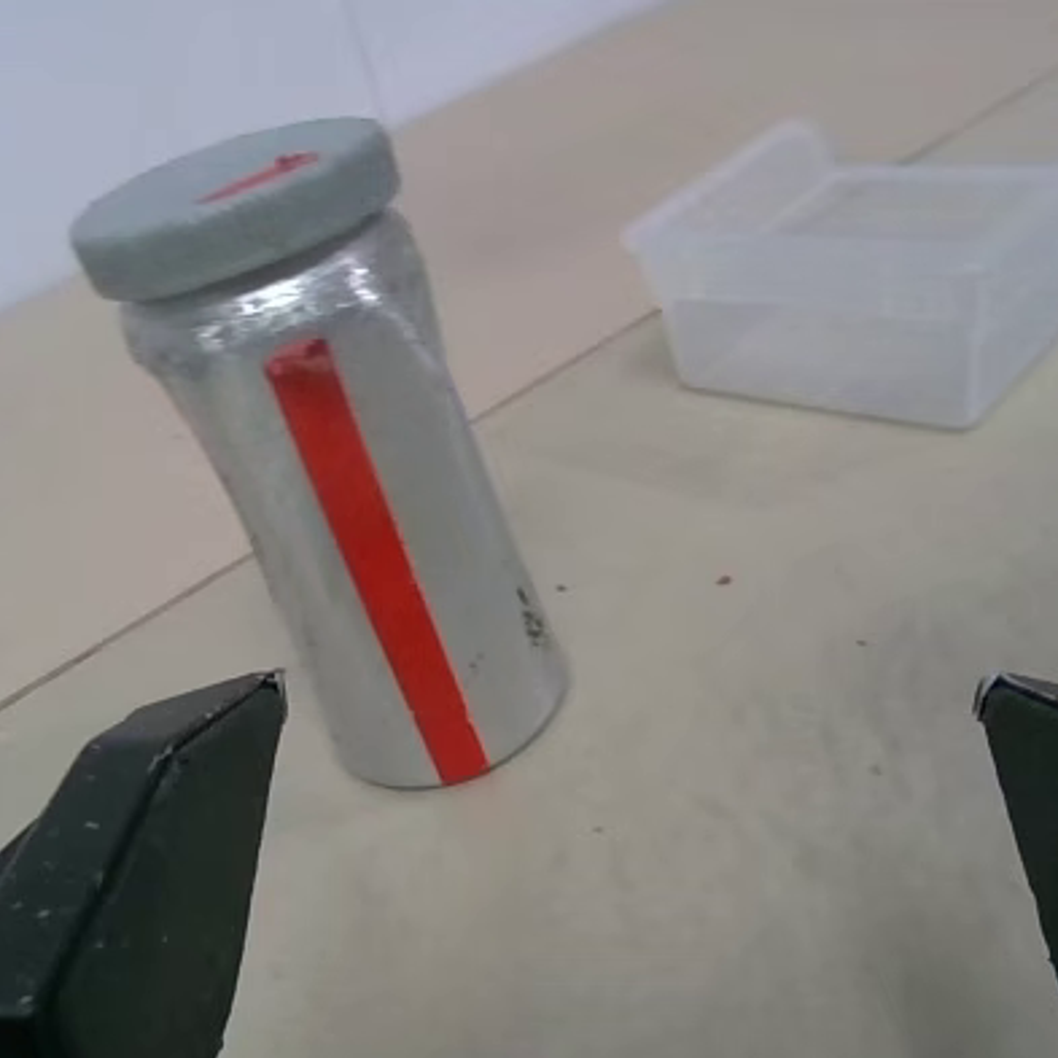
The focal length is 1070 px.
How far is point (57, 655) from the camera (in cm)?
27.2
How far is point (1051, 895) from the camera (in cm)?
9.2
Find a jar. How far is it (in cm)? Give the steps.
Pixel: (364, 515)
Opposite edges: (208, 148), (510, 753)
Span in the image = sqrt((510 - 208)^2 + (753 - 148)^2) = 676 px
Real span ≈ 11.6 cm
Distance from the camera = focal length * real span / span in the image = 1070 * 11.6 / 676 = 18.4 cm
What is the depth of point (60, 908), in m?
0.063
